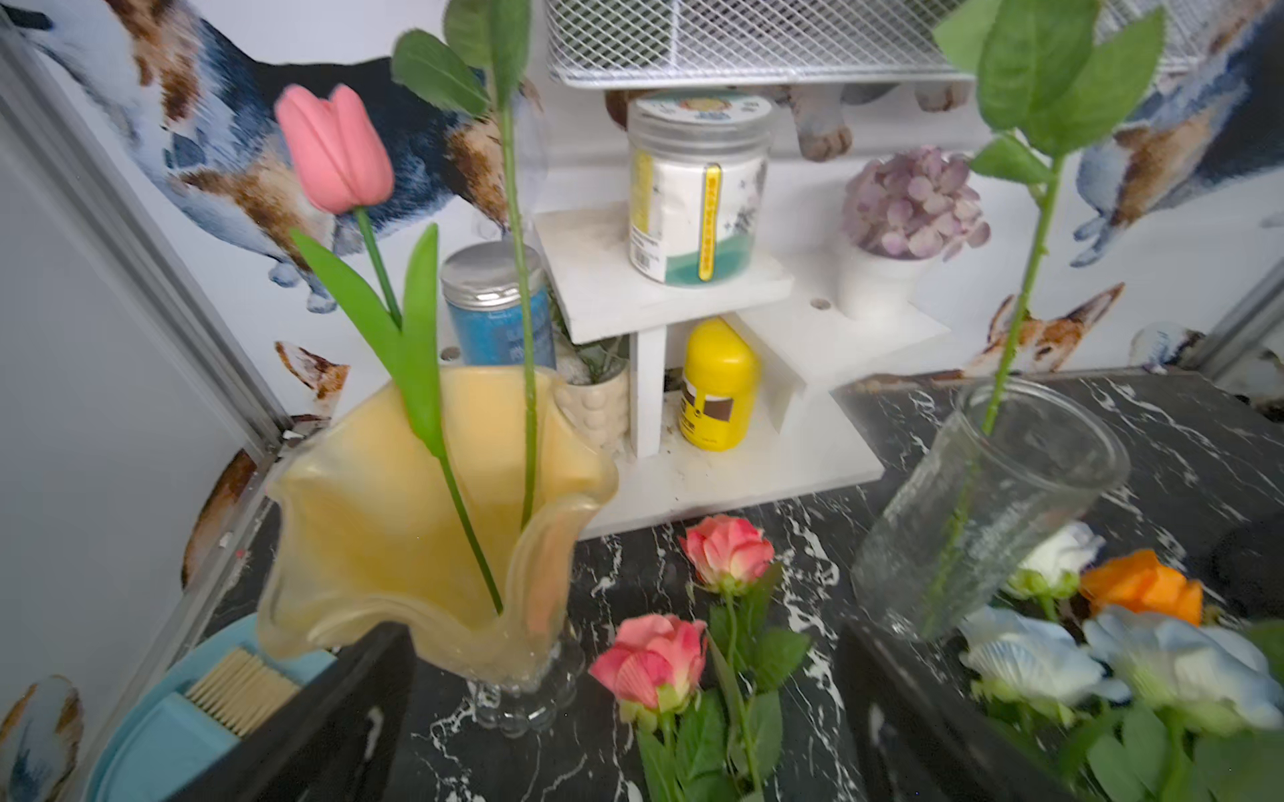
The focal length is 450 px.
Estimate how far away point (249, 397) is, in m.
0.50
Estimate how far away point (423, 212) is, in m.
0.41
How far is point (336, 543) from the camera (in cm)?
19.2
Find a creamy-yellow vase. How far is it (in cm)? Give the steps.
Pixel: (350, 496)
Edges: (419, 655), (459, 367)
Size in the image = √((459 - 419)² + (655 - 367)²) = 291 px
Real size ≈ 12.8 cm
Distance from the camera = focal length × real size / size in the image = 450 × 12.8 / 291 = 19.8 cm
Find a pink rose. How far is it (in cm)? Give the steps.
Pixel: (729, 553)
Edges: (697, 572), (762, 532)
Size in the image = √((762 - 697)² + (572 - 532)²) = 76 px
Real size ≈ 6.2 cm
Distance from the camera = focal length × real size / size in the image = 450 × 6.2 / 76 = 36.7 cm
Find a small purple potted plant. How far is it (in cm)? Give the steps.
Pixel: (911, 207)
Edges: (856, 177), (930, 266)
Size in the image = √((930 - 856)² + (266 - 177)²) = 116 px
Real size ≈ 8.1 cm
Distance from the camera = focal length × real size / size in the image = 450 × 8.1 / 116 = 31.4 cm
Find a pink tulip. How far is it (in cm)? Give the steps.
Pixel: (336, 148)
Edges: (292, 159), (374, 130)
Size in the image = √((374 - 292)² + (159 - 130)²) = 87 px
Real size ≈ 3.3 cm
Distance from the camera = focal length × real size / size in the image = 450 × 3.3 / 87 = 17.1 cm
